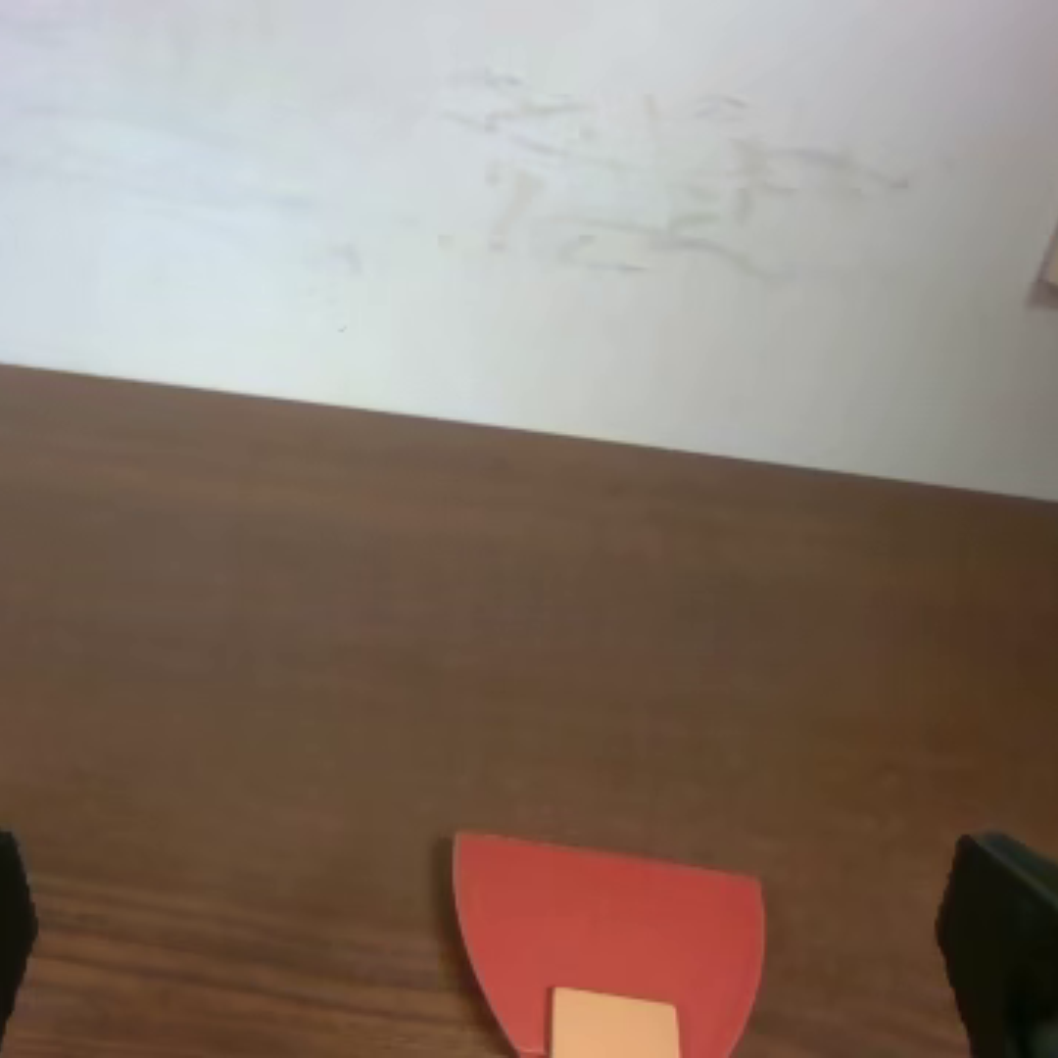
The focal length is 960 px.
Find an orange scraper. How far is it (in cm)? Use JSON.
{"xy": [612, 938], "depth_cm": 27.9}
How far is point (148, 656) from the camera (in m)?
0.39
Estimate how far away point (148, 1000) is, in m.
0.26
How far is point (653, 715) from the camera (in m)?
0.39
